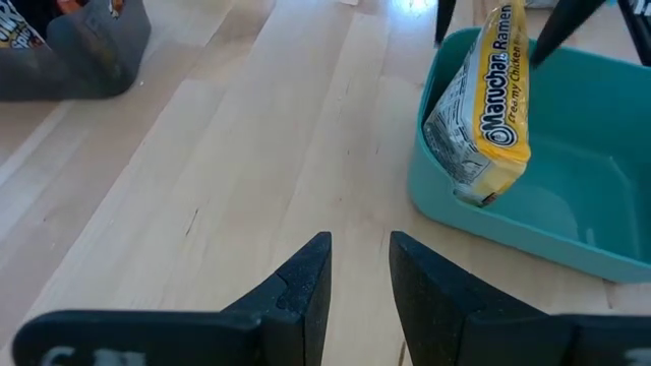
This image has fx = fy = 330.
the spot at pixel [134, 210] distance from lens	9.7 inches
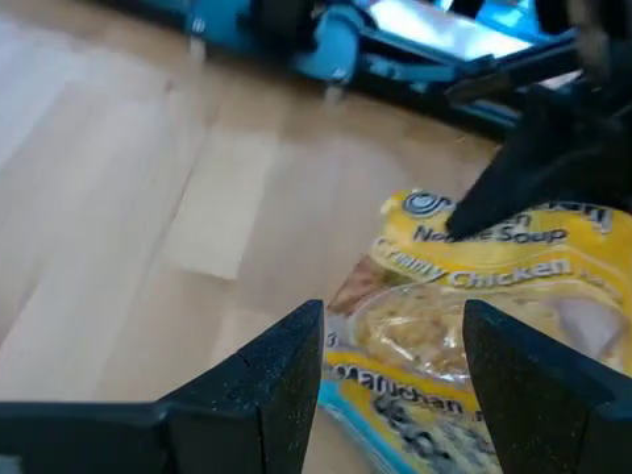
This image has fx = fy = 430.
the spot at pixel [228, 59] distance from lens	13.3 inches
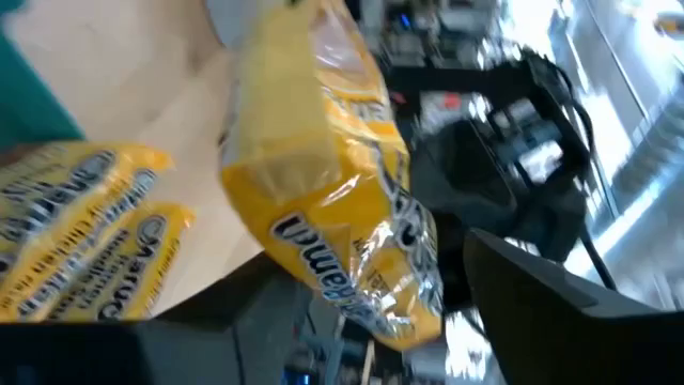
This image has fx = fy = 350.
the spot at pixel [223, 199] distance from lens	18.8 inches
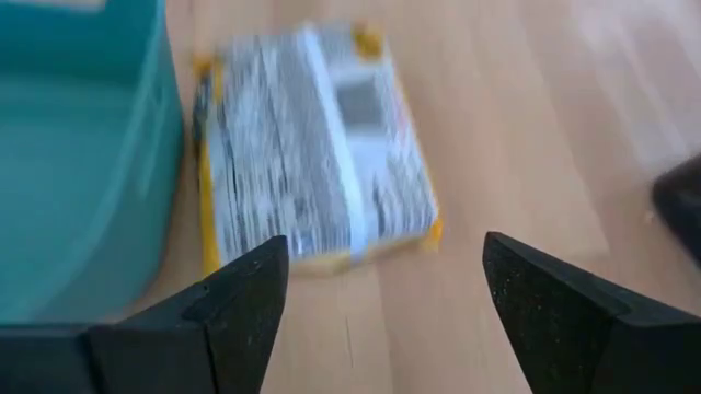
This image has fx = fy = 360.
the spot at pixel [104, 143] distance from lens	7.2 inches
